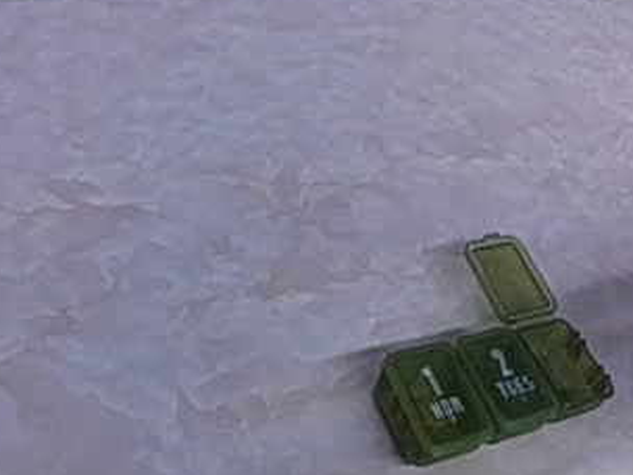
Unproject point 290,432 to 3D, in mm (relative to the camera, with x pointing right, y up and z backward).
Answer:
(-9, -67, -249)

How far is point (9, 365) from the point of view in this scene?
24.5 centimetres

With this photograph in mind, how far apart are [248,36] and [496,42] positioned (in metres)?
0.178

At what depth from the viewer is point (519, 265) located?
0.986ft

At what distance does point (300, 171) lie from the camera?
0.348 meters

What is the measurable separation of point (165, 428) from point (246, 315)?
5.9 centimetres

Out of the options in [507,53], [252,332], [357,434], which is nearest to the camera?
[357,434]

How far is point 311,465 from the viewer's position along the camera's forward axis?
0.241m

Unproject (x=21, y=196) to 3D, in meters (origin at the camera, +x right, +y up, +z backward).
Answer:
(-0.128, 0.019, -0.303)

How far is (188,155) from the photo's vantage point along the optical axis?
13.51 inches

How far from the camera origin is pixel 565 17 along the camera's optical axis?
55.6 cm

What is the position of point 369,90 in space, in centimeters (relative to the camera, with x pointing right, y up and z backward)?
(2.9, 8.3, -41.2)

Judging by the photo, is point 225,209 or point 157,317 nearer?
point 157,317

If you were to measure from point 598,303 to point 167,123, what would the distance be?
0.735ft

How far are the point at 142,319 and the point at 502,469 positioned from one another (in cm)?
14.4

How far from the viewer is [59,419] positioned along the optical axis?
0.770 feet

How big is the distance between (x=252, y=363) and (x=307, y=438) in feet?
0.118

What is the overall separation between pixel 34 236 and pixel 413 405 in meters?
0.167

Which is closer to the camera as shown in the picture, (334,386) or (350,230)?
(334,386)

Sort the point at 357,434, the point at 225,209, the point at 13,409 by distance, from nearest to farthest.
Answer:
the point at 13,409, the point at 357,434, the point at 225,209

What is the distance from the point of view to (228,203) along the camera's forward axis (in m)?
0.324

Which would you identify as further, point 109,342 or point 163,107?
point 163,107

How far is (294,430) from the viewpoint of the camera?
0.819 feet
